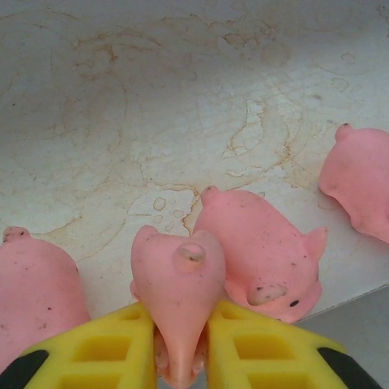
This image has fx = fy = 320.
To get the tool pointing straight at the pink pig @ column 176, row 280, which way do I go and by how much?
Move 0.001 meters left and 0.021 meters up to align with the pink pig @ column 176, row 280.
